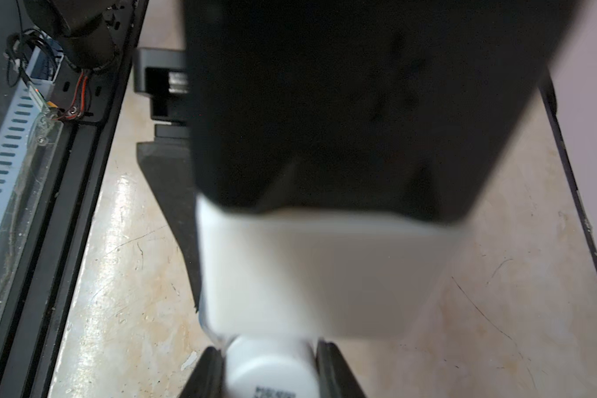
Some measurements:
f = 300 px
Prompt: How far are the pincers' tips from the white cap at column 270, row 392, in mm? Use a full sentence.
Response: The white cap at column 270, row 392 lies roughly 11 mm from the fingertips.

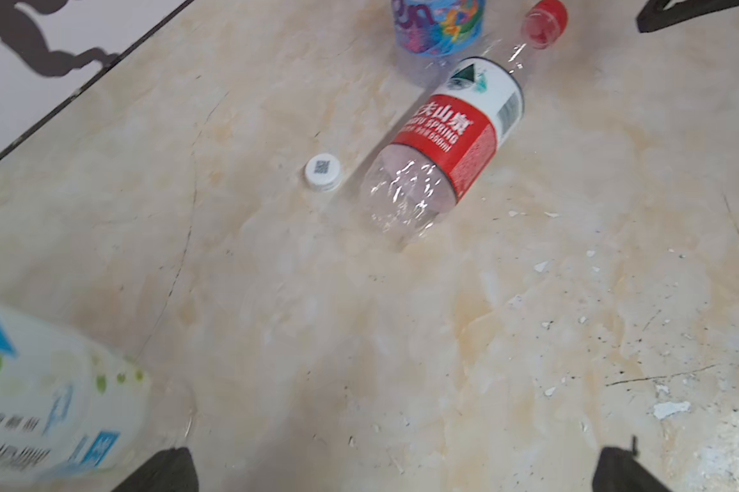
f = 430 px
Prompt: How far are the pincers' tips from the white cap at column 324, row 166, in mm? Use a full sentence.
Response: The white cap at column 324, row 166 lies roughly 276 mm from the fingertips.

